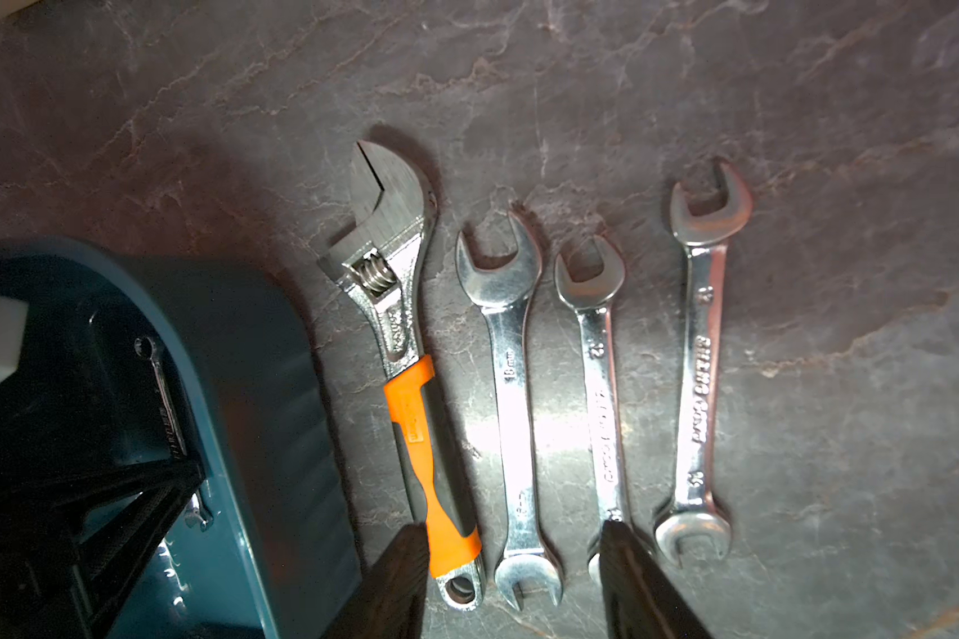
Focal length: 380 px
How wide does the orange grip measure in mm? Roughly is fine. About 25 millimeters across.
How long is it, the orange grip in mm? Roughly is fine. 91 millimeters.
